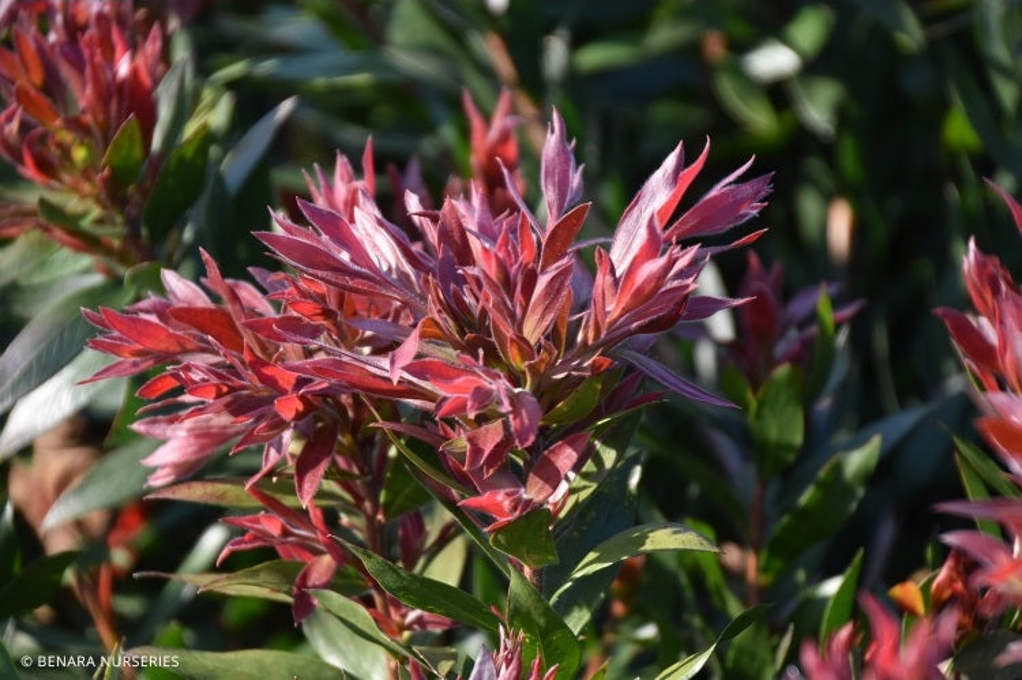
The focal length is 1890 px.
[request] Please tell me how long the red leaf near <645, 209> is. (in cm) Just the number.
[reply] 3.6
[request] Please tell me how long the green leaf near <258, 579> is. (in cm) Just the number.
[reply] 6.5
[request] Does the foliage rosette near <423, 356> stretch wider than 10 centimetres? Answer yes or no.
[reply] yes
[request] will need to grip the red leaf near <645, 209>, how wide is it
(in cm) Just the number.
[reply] 1.0
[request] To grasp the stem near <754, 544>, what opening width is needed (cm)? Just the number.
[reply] 0.4
